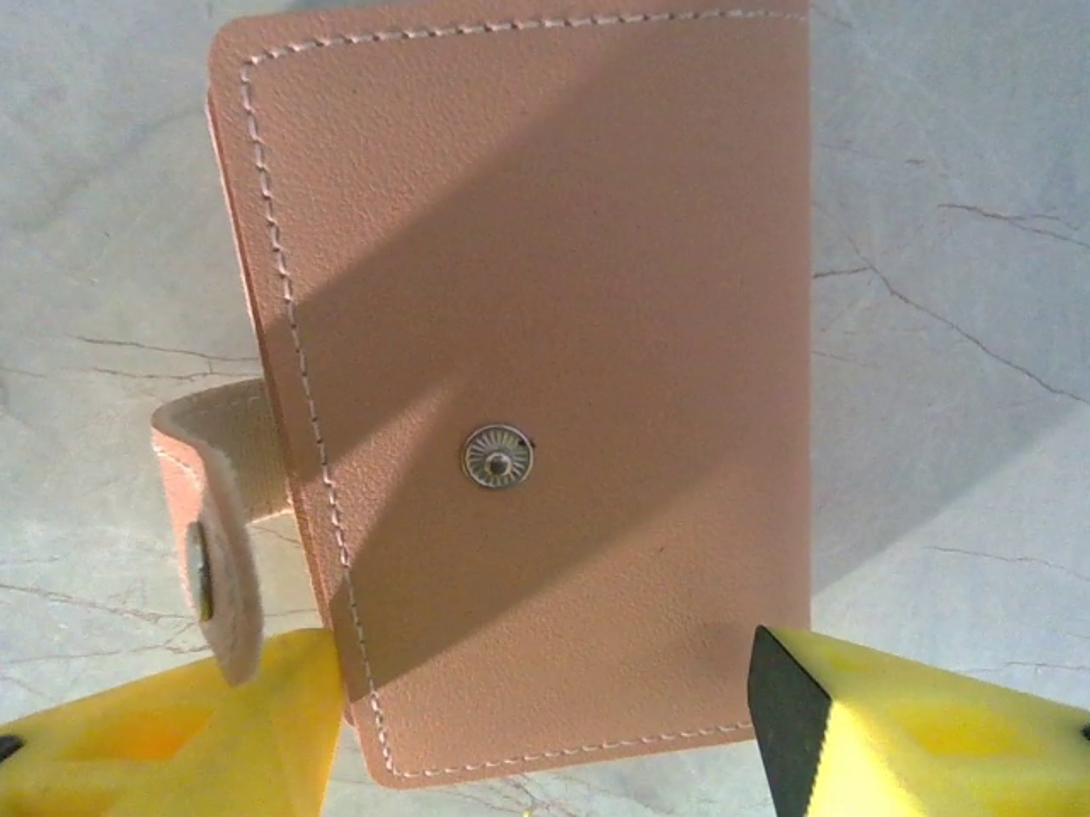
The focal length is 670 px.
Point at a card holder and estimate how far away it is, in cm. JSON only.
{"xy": [520, 220], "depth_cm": 7.6}
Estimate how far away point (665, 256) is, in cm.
7.9
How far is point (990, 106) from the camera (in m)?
0.105
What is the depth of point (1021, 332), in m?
0.116
